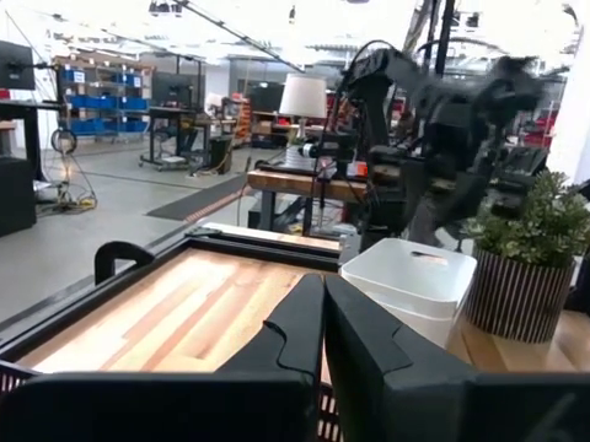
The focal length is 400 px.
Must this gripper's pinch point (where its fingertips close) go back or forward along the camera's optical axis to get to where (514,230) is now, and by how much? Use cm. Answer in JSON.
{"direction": "forward", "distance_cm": 41.6}

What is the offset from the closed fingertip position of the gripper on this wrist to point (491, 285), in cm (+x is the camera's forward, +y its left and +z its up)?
(44.8, -26.6, -7.1)

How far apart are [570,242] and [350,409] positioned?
1.810 feet

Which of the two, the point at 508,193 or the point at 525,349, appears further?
the point at 525,349

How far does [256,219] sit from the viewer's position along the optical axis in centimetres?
214.6

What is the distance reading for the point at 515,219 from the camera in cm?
51.9

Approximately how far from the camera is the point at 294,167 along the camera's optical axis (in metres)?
1.864

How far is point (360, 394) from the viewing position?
0.229 feet

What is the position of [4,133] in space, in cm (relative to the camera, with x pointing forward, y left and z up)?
(338.8, 251.3, 76.0)

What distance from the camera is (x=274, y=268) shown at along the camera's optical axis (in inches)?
29.15

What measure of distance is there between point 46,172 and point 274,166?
11.148ft

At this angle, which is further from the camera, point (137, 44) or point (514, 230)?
point (137, 44)

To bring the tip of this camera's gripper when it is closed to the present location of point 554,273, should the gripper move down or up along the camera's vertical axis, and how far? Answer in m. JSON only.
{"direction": "down", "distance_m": 0.049}

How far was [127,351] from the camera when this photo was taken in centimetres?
45.7

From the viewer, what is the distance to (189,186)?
493.5 cm

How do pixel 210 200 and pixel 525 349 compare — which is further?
pixel 210 200

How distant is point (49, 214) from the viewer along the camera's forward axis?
3584 mm

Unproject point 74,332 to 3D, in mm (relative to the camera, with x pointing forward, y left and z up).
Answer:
(482, 271, -137)

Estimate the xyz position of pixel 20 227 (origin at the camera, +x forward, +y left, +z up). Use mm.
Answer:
(3106, 2177, -54)

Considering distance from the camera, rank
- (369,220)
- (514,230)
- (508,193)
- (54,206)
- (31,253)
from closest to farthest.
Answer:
1. (508,193)
2. (514,230)
3. (369,220)
4. (31,253)
5. (54,206)

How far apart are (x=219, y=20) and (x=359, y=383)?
18.120ft

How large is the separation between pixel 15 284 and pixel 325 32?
4.124 meters

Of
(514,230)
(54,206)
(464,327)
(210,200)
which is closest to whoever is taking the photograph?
(514,230)

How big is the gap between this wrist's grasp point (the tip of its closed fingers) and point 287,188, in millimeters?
1676

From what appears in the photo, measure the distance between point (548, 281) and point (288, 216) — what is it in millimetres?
1705

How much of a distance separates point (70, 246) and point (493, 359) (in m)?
3.057

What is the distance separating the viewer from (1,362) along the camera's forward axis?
1.104ft
